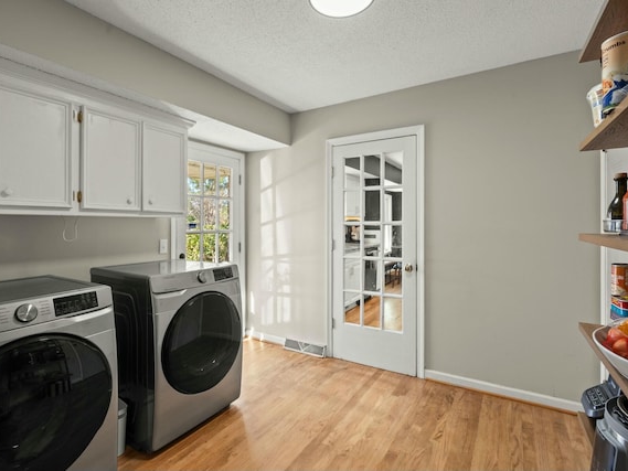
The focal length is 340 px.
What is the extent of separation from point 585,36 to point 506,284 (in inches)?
63.2

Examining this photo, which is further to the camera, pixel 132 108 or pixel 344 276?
pixel 344 276

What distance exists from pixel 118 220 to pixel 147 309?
93cm

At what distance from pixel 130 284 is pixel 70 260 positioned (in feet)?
1.89

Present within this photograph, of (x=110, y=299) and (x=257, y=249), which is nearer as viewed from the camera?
(x=110, y=299)

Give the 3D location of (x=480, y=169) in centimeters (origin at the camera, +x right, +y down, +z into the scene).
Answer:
(124, -49, 259)

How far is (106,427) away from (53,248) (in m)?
1.12

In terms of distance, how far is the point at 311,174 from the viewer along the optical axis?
3.33 meters

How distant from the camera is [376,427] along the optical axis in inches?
84.1

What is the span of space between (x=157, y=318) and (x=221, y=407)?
2.70ft

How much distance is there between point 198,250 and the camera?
321 centimetres

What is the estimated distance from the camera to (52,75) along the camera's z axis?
68.2 inches

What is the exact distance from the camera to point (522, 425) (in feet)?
7.14

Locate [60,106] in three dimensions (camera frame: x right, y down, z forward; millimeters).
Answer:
(-1336, -679, 1756)

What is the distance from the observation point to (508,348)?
2515 millimetres

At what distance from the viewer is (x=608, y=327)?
1.04m

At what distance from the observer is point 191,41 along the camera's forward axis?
6.81 ft

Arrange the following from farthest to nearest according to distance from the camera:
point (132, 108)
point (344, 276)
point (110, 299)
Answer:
point (344, 276)
point (132, 108)
point (110, 299)

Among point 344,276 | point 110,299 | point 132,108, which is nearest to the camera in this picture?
point 110,299

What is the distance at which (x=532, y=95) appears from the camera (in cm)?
241

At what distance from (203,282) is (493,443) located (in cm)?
191

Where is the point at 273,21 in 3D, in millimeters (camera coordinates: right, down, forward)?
(-230, -1195, 1906)

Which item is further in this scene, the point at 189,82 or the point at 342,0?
the point at 189,82
